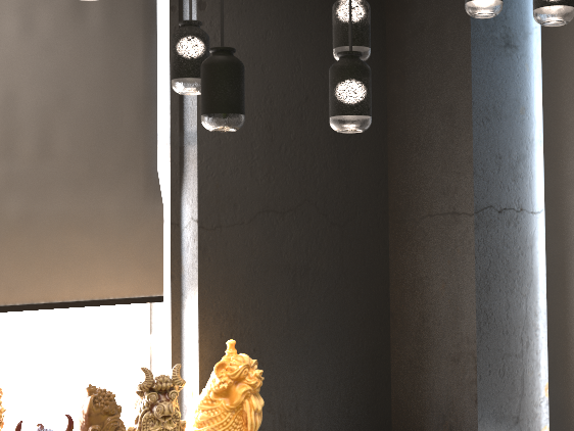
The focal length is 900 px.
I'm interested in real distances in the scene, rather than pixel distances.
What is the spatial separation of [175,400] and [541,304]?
187 cm

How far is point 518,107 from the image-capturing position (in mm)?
4371

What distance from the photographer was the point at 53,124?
4162mm

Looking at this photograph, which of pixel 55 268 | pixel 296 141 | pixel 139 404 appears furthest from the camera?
pixel 296 141

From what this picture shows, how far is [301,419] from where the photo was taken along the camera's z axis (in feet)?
14.9

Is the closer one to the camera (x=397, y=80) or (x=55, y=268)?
(x=55, y=268)

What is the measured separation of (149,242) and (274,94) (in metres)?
0.95

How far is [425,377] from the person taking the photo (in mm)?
4567

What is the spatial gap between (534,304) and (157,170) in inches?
77.4

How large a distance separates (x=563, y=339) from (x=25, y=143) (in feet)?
8.78

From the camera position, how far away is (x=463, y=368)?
431cm

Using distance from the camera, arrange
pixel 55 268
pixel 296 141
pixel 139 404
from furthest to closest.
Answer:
pixel 296 141 → pixel 55 268 → pixel 139 404

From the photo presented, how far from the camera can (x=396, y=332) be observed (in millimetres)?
4774

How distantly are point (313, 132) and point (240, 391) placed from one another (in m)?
1.43

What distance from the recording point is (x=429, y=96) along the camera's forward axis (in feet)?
14.8

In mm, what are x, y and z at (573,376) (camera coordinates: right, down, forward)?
(1361, 763, 4271)

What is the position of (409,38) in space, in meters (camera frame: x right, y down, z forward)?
(0.63, -0.92, 4.64)

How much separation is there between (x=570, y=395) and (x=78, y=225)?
245cm

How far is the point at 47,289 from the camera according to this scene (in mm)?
4150

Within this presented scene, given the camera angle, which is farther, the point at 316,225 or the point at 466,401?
the point at 316,225

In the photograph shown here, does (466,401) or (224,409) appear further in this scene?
(466,401)

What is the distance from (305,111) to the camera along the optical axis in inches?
180

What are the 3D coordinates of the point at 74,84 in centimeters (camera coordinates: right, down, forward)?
(-98, -61, 421)
